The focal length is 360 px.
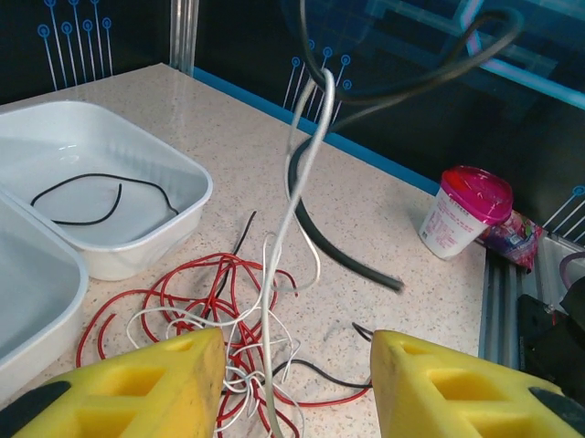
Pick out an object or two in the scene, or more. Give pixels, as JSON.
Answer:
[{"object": "short black strand", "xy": [119, 195]}, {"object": "black cable", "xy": [315, 239]}]

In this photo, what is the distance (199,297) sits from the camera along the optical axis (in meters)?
0.358

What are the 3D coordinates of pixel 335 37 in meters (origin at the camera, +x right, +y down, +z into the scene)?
(0.077, -0.320, 0.625)

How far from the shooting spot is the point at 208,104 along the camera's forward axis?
2.147 feet

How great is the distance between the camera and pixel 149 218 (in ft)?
1.346

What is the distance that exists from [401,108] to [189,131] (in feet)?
1.224

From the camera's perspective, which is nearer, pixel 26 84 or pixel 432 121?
pixel 26 84

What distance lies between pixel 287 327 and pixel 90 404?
0.311 meters

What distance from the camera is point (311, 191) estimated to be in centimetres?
53.7

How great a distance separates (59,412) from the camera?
5.6cm

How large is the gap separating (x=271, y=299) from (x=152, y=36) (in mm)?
599

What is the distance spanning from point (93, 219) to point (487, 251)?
543 mm

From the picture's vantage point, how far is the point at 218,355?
0.285 ft

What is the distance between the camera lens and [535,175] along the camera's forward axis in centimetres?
60.0

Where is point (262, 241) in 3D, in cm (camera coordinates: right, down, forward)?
(-3.6, 2.8, 43.7)

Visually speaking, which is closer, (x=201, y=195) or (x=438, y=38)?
(x=201, y=195)

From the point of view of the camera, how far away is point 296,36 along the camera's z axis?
0.654m
